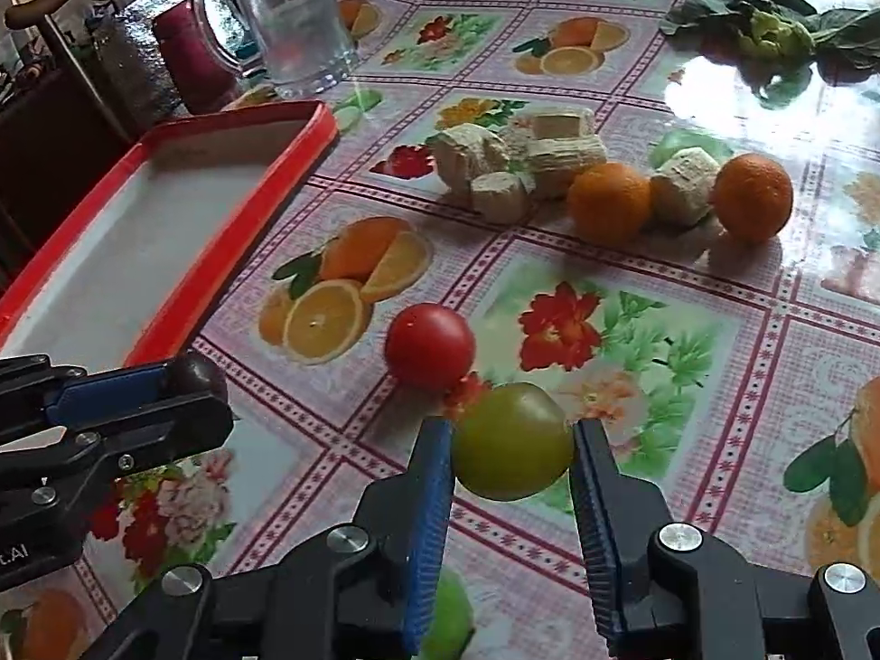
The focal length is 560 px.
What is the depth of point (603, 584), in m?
0.073
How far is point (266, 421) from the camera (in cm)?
20.7
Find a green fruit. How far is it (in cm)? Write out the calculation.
Location: (510, 440)
Edge pixels: (467, 488), (554, 402)
Size in the image = √((554 − 467)² + (488 − 402)²) = 122 px
Physical size ≈ 2.6 cm
Distance = focal length × physical size ÷ size in the image = 560 × 2.6 ÷ 122 = 11.9 cm
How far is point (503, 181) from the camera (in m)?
0.255
